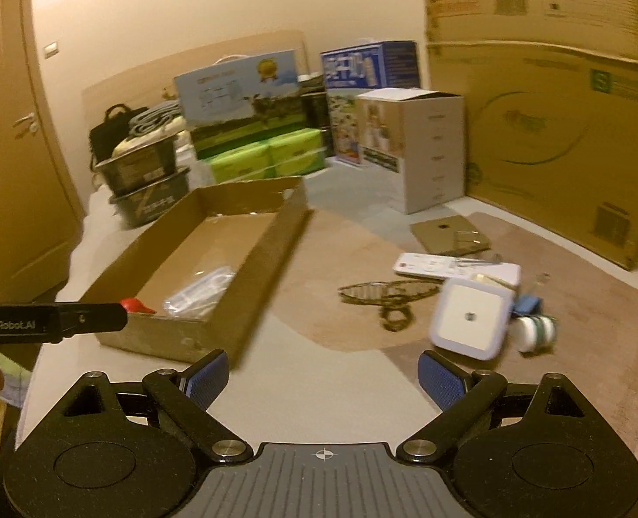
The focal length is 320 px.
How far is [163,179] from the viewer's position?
0.645 meters

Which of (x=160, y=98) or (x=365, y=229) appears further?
(x=160, y=98)

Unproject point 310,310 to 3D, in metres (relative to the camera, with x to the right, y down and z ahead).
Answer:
(-0.009, 0.056, 0.350)

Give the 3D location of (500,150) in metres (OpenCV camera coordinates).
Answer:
(0.280, -0.173, 0.431)

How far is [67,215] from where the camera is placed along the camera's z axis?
142.6cm

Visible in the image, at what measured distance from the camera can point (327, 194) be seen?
609mm

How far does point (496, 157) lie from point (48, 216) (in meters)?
2.039

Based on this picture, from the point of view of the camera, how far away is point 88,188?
4.749 ft

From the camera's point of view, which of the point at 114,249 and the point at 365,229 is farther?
the point at 114,249

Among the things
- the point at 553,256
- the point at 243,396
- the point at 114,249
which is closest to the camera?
the point at 243,396

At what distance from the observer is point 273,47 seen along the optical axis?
5.349ft

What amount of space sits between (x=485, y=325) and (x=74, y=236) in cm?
200.4

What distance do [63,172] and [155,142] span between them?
50.81 inches

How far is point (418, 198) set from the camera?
493 millimetres

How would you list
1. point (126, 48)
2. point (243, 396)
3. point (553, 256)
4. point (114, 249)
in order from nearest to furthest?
point (243, 396) → point (553, 256) → point (114, 249) → point (126, 48)

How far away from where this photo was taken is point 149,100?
1.380 m

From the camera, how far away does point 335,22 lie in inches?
56.02

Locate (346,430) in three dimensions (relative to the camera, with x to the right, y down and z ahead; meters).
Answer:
(0.021, 0.132, 0.227)

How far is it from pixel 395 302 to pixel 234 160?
1.514 feet

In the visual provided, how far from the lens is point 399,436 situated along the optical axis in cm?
21.5

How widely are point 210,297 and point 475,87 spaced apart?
47.9 centimetres

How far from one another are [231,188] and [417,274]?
36.6 cm

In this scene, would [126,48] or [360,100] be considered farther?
[126,48]
